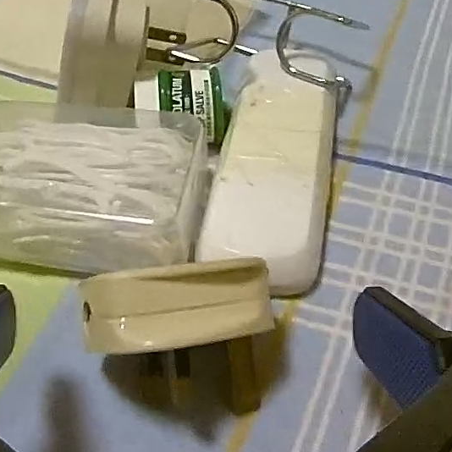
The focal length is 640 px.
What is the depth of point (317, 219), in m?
0.202
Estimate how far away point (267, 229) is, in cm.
19.8
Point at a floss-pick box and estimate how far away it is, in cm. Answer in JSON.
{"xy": [73, 190], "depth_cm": 20.3}
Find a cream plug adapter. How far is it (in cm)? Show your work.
Position in the image: (173, 304)
Edge pixels: (83, 319), (269, 297)
Apparent size = √((269 - 83)² + (319 - 297)²) = 187 px
Actual size ≈ 4.8 cm
Distance = focal length × actual size / apparent size = 640 × 4.8 / 187 = 16.4 cm
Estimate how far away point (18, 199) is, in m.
0.204
